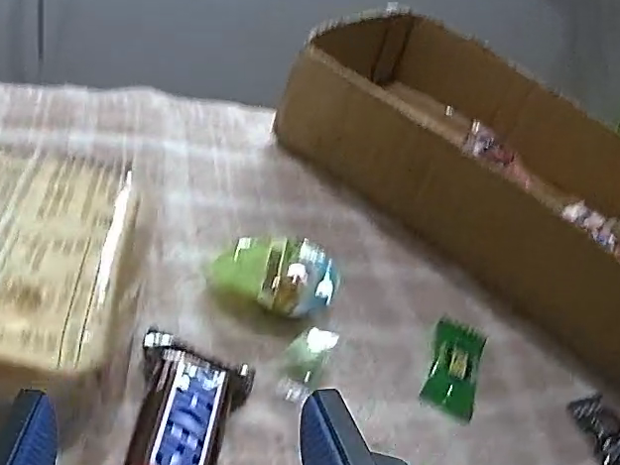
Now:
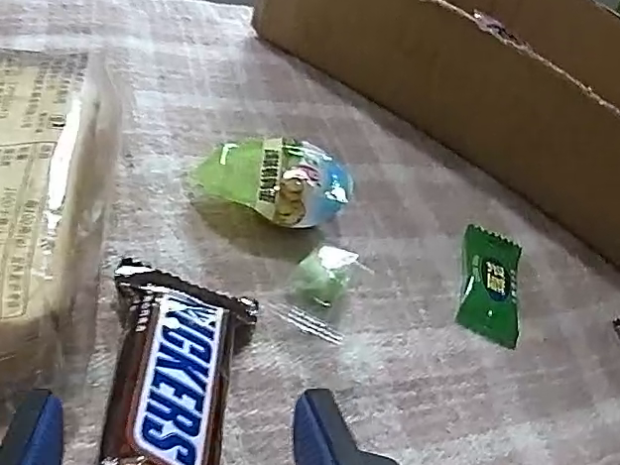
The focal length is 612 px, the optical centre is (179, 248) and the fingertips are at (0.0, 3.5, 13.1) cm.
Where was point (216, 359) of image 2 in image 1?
[216, 412]
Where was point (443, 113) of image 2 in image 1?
[431, 219]
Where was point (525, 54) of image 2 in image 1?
[502, 173]
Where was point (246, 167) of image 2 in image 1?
[254, 263]
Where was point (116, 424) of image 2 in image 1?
[136, 454]
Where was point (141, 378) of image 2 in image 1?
[158, 421]
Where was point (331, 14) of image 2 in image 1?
[340, 129]
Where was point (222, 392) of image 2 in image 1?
[219, 437]
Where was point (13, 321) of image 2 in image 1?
[67, 373]
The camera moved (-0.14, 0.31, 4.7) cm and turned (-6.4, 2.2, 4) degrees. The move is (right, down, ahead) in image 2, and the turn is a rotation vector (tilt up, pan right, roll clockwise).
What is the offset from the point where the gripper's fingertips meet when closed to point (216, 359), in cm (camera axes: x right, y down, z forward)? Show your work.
In image 1: (216, 412)
Lens distortion: too large to triangulate
Estimated depth ≈ 14.3 cm
Right of the camera = (x - centre x) · depth / focal length = (216 - 179) · 14.3 / 612 = 0.9 cm
Down from the camera = (y - centre y) · depth / focal length = (359 - 248) · 14.3 / 612 = 2.6 cm
From the fingertips = (right, down, depth) - fingertips = (0.9, 2.6, 14.3) - (0.0, 3.5, 13.1) = (0.9, -0.9, 1.2) cm
Would closing now pinch that exact spot? maybe
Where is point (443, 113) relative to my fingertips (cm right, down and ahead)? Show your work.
In image 1: (431, 219)
Lens distortion: too large to triangulate
Estimated depth ≈ 23.9 cm
Right of the camera ≈ 11.3 cm
Down from the camera ≈ -5.7 cm
From the fingertips = (right, down, depth) - fingertips = (11.3, -5.7, 23.9) - (0.0, 3.5, 13.1) = (11.3, -9.2, 10.8) cm
Would closing now pinch that exact spot? no
